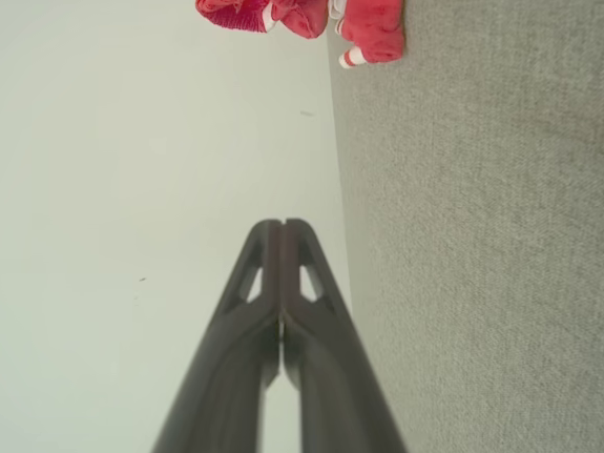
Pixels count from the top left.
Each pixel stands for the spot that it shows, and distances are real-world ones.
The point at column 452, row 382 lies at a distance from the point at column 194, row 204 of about 430 mm.
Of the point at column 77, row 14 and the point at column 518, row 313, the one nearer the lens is the point at column 518, row 313.
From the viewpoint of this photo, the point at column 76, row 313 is 656 mm away.
